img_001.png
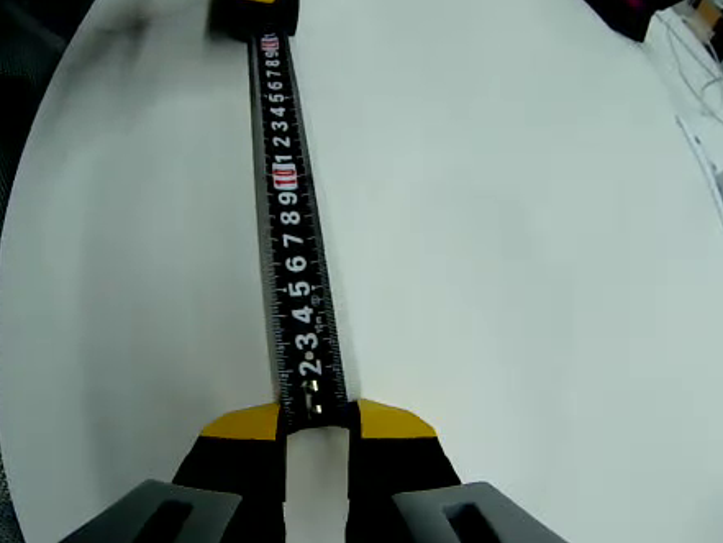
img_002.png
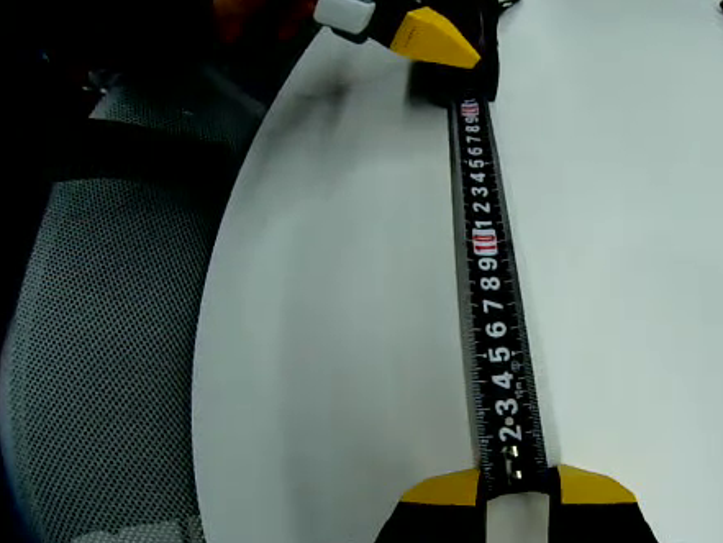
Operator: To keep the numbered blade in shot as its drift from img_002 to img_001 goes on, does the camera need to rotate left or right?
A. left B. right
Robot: A
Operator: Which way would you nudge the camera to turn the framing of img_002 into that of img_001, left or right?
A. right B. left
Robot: A
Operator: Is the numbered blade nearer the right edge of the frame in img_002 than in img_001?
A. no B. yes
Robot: B
